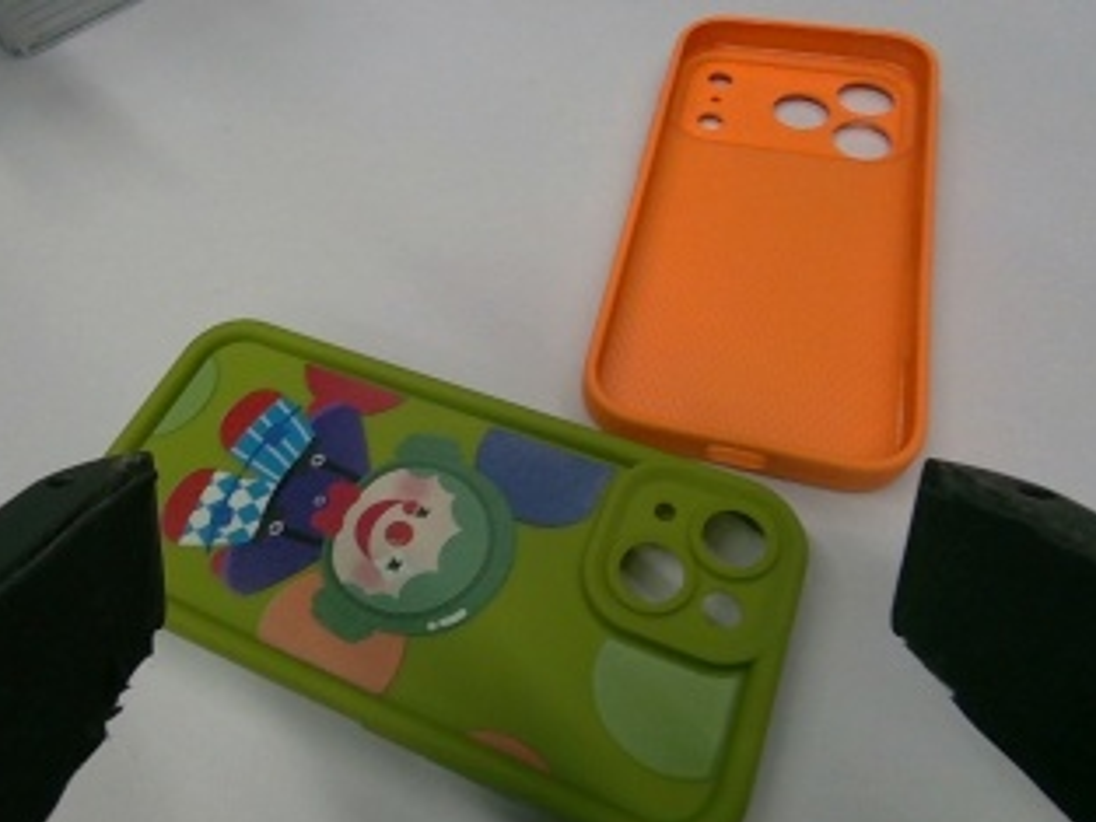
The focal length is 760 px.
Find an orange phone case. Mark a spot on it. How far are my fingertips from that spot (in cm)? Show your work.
Where the fingertips would meet: pixel (511, 464), depth ≈ 11.2 cm
Orange phone case: pixel (768, 253), depth ≈ 20.4 cm
Forward = object depth − fingertip depth = 20.4 − 11.2 = 9.2 cm
Right of the fingertips ≈ 7.7 cm
Down from the fingertips ≈ -5.1 cm
Distance = √(forward² + right² + down²) = √(9.2² + 7.7² + (-5.1)²) = 13.0 cm
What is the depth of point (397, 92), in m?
0.260
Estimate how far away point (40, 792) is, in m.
0.065
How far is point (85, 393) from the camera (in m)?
0.205
